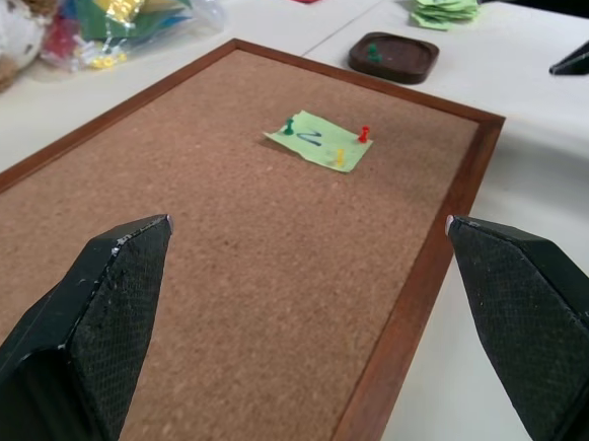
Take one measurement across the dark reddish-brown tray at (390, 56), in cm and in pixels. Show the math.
Actual size ≈ 8.9 cm
Edges: (352, 47), (431, 67)
Size in the image = √((431 - 352)² + (67 - 47)²) = 81 px
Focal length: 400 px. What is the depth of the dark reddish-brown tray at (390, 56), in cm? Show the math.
Distance from the camera = focal length × actual size / size in the image = 400 × 8.9 / 81 = 44.0 cm
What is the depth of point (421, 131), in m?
0.333
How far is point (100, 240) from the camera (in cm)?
7.8
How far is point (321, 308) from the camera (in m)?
0.216
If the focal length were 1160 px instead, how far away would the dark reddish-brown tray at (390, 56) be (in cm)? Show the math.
Distance from the camera = focal length × actual size / size in the image = 1160 × 8.9 / 81 = 127.5 cm
